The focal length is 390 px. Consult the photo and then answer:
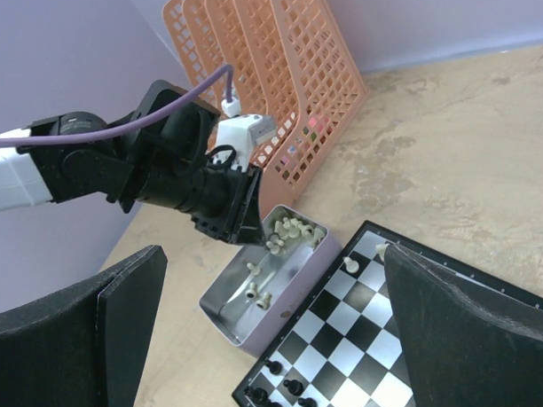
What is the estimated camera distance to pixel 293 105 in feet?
2.48

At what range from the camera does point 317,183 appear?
634 mm

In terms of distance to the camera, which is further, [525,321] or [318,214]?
[318,214]

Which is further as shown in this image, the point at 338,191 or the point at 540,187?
the point at 338,191

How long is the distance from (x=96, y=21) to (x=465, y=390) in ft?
3.19

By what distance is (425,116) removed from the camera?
0.60 m

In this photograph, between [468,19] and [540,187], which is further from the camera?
[468,19]

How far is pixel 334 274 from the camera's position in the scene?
491 mm

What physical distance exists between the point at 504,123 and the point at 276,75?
397 mm

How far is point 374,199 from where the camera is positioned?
21.69 inches

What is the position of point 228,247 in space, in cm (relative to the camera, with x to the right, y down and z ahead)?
(-7.3, 7.6, 65.5)

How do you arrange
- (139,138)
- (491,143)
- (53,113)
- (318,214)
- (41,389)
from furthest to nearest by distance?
(53,113)
(318,214)
(491,143)
(139,138)
(41,389)

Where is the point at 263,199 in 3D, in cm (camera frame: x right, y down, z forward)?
(-1.1, -0.6, 58.8)

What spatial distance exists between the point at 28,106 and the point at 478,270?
814mm

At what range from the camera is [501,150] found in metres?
0.49

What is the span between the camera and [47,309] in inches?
3.30

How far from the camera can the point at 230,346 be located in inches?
20.93

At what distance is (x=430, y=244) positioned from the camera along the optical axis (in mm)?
464

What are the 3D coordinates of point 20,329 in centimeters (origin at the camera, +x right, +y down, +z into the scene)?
(-4.6, 2.3, 7.0)

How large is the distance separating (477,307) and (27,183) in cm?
35.4

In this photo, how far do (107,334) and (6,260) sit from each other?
0.78 metres

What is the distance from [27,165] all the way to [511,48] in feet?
2.19

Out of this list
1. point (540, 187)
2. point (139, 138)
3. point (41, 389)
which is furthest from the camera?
point (540, 187)
